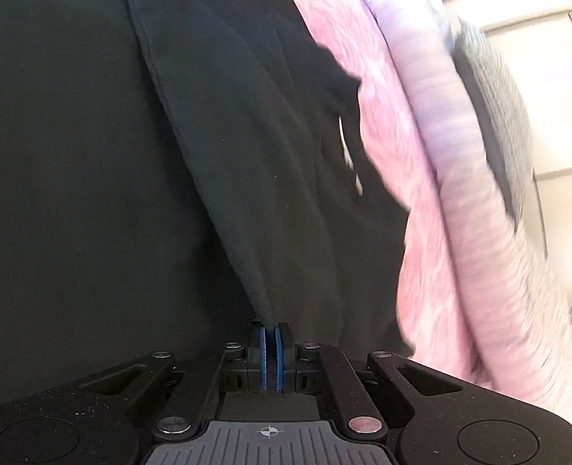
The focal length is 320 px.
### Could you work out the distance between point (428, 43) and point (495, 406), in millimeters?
Approximately 634 mm

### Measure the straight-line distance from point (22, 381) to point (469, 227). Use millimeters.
Approximately 598 mm

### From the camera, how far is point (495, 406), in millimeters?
Approximately 54 mm

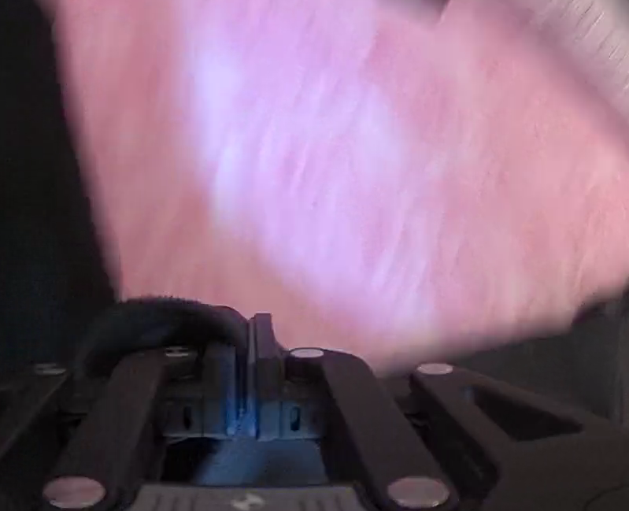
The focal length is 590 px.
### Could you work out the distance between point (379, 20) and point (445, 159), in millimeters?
Approximately 107 mm

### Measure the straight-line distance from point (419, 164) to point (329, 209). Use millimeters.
Approximately 92 mm

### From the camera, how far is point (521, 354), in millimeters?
Approximately 370 mm

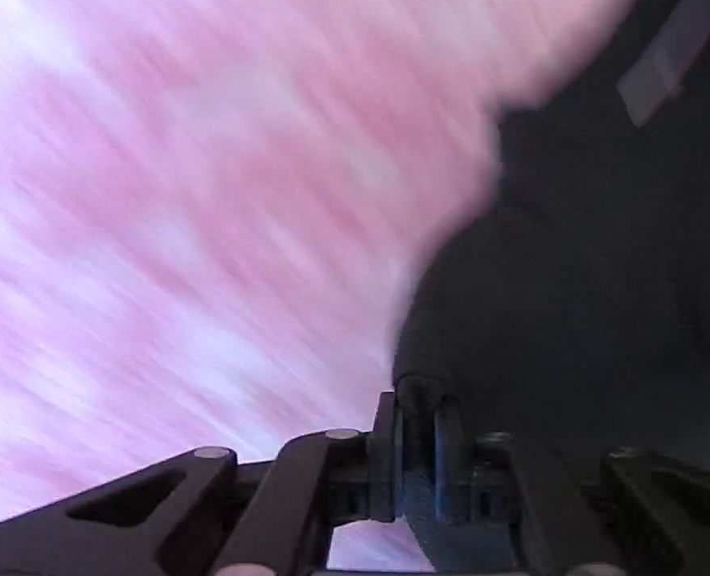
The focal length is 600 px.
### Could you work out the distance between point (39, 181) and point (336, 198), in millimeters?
Approximately 142 mm

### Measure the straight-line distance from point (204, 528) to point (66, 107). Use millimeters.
Approximately 264 mm

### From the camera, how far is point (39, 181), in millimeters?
Approximately 249 mm

